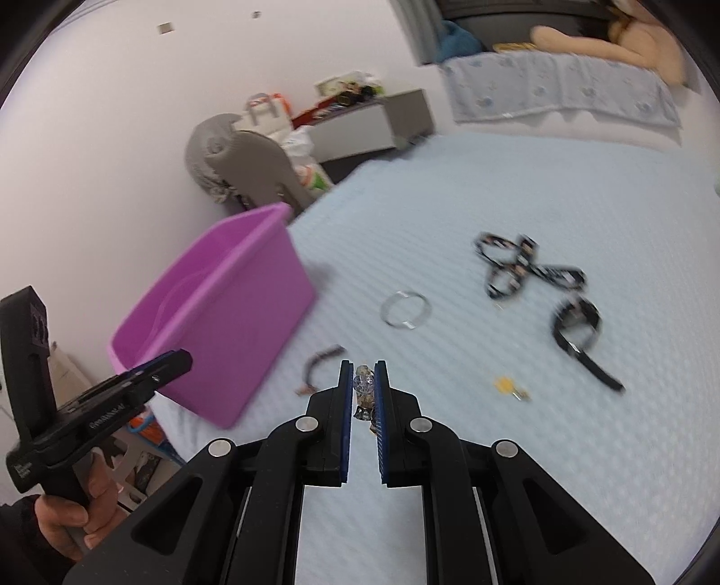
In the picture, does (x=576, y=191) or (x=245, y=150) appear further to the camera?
(x=245, y=150)

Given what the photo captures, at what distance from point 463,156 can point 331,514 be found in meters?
1.021

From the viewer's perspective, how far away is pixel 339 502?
9.45 inches

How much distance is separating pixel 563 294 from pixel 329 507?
406 mm

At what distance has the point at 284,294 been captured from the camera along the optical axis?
0.434m

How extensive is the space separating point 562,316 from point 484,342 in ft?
0.353

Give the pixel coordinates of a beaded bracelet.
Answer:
(366,392)

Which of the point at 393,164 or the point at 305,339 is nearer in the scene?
the point at 305,339

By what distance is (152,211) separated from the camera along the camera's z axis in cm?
104.4

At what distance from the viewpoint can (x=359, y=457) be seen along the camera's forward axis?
27.4cm

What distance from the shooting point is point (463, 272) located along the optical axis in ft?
1.396

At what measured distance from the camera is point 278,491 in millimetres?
49

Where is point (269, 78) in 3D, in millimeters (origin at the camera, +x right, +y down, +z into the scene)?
(-595, -1474, 1250)

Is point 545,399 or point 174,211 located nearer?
point 545,399

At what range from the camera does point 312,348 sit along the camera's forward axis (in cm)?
42.1

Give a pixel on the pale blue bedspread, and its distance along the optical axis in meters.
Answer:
(540, 450), 0.206 meters

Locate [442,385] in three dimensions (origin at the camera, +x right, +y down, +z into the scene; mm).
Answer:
(93, 92, 304)

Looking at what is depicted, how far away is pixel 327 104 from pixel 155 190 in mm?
960

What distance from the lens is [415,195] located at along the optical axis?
2.261 ft
